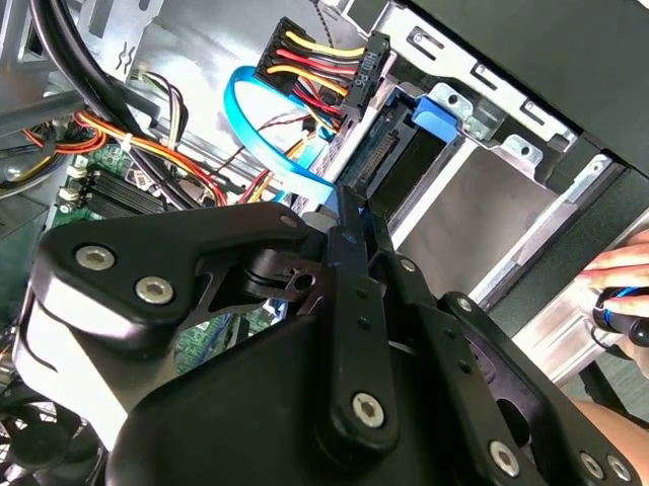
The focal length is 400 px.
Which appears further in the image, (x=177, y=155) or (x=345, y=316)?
(x=177, y=155)

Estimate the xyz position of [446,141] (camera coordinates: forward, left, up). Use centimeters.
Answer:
(14.6, -4.5, 3.6)

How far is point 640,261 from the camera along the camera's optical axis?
0.33m

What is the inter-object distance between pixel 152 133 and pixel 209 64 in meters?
0.06

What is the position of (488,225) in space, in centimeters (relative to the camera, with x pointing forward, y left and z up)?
(21.7, -8.9, 0.8)

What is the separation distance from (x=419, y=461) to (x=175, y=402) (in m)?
0.04

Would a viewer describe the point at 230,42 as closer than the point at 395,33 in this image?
No

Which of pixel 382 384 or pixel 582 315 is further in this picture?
pixel 582 315

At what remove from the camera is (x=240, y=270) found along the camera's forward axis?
4.26 inches

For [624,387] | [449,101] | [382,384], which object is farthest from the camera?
[624,387]

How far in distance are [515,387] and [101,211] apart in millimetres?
311

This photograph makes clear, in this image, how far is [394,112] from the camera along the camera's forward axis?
15.3 centimetres

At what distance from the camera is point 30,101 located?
0.21 metres

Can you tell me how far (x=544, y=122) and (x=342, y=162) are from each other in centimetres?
7.5

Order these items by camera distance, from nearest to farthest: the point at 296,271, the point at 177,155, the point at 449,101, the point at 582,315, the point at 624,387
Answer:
the point at 296,271 < the point at 449,101 < the point at 177,155 < the point at 582,315 < the point at 624,387

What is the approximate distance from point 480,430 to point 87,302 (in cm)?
7.0

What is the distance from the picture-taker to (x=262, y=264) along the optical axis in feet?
0.35

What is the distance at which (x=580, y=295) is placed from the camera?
0.38 m

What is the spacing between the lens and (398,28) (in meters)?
0.12

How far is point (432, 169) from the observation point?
16.1cm

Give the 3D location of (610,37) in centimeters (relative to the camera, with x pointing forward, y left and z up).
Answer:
(12.1, -8.7, 6.2)

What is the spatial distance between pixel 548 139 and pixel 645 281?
0.26 m

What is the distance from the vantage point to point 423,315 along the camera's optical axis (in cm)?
9.7
